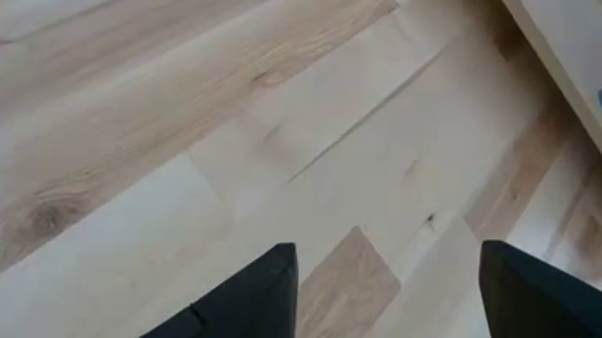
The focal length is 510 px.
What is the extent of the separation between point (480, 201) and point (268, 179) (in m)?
0.166

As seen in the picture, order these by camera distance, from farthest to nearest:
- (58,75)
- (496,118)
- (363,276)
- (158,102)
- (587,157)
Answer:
(587,157) → (496,118) → (363,276) → (158,102) → (58,75)

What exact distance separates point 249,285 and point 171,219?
0.158 metres

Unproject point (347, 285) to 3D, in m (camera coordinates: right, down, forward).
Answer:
(0.026, 0.063, 0.271)

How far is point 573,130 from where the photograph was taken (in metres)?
0.442

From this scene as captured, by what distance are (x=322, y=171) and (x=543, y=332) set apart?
0.697 ft

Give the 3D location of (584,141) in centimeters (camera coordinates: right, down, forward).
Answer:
(26.3, -2.5, 44.9)

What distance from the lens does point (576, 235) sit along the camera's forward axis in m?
0.399

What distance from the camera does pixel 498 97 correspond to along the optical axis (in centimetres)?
39.4

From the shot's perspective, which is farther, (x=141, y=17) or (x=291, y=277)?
(x=141, y=17)

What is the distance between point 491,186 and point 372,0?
15.7cm

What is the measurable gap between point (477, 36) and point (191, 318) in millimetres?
389

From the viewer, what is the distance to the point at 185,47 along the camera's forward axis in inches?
10.31

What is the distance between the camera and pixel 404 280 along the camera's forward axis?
292 millimetres

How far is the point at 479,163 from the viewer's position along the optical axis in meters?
0.358

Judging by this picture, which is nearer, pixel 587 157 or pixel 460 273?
pixel 460 273

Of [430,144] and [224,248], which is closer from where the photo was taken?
[224,248]

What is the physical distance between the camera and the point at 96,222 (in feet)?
0.710

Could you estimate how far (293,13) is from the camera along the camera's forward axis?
306 millimetres

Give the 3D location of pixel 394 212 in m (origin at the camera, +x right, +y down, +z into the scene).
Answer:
(0.057, 0.026, 0.303)

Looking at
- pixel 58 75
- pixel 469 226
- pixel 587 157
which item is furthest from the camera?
pixel 587 157

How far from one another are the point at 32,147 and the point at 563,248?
1.206 feet

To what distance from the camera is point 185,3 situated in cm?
26.9
